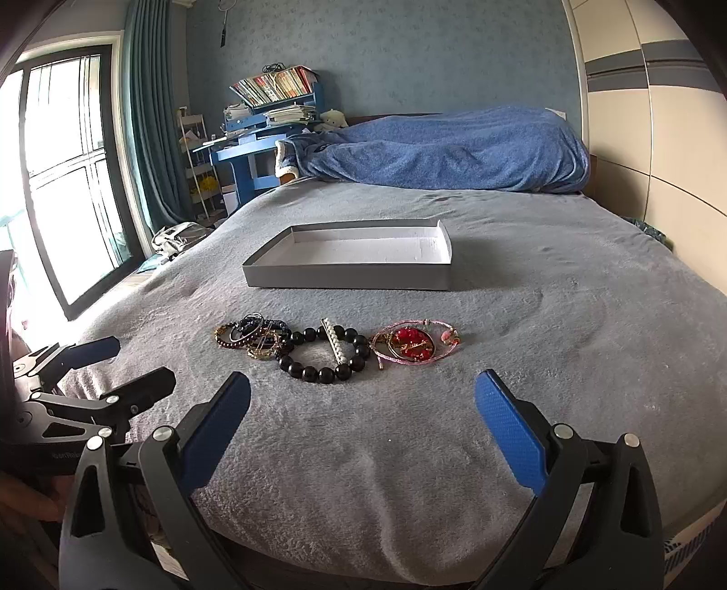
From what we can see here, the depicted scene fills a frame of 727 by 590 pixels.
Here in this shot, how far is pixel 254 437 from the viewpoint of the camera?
181 millimetres

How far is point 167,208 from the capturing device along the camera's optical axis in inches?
63.13

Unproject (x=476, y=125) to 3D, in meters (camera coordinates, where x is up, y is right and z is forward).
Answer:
(0.788, 0.530, 1.020)

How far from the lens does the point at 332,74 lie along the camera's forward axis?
1.48m

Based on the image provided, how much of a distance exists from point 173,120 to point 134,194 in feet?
2.19

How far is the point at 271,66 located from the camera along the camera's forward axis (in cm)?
140.8

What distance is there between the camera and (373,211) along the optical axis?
2.266 feet

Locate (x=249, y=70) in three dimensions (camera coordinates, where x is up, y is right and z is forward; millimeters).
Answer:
(1772, -862, 1499)

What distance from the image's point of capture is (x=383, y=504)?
13.5cm

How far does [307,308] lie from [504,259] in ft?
1.02

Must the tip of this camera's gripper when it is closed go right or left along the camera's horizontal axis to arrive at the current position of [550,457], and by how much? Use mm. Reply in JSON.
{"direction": "right", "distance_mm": 54}

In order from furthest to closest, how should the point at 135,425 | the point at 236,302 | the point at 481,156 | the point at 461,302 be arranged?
the point at 481,156 → the point at 236,302 → the point at 461,302 → the point at 135,425

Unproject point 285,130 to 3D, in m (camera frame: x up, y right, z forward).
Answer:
(0.977, -0.435, 1.379)

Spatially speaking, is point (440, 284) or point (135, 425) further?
point (440, 284)

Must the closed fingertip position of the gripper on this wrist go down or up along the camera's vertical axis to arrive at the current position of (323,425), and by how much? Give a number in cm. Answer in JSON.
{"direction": "down", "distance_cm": 5.7}

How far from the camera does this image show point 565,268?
359 mm

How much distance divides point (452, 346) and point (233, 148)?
1865 millimetres

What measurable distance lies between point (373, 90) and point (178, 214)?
171.2 cm

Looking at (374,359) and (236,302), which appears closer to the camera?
(374,359)

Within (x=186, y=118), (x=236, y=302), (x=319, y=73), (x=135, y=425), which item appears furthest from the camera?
(x=186, y=118)

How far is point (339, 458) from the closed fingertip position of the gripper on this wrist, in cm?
8.1

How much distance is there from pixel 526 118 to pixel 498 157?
29.8cm

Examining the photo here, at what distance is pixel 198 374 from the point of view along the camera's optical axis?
0.24 metres

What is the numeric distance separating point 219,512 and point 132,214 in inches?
90.08

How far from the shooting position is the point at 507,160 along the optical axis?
884 millimetres

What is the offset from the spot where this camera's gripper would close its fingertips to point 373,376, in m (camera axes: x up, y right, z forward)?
(-0.030, 0.010, 0.102)

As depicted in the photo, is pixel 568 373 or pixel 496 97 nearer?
pixel 568 373
